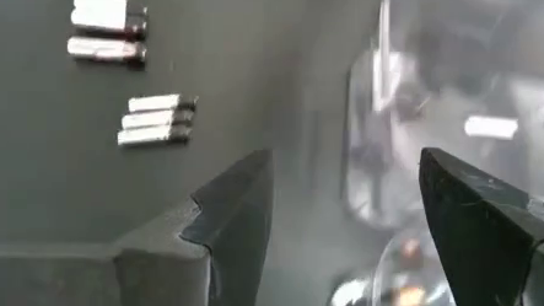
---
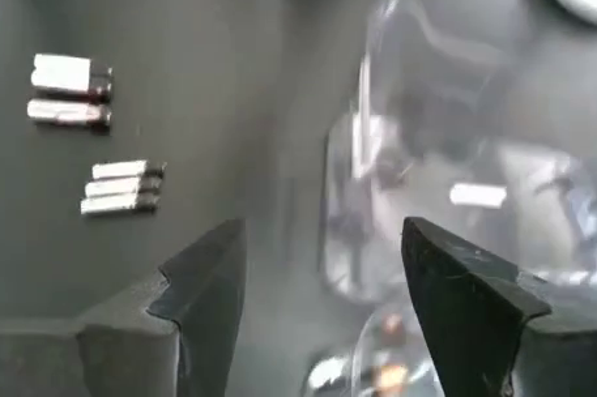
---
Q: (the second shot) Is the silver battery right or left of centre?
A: left
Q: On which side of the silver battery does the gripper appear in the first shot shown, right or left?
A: right
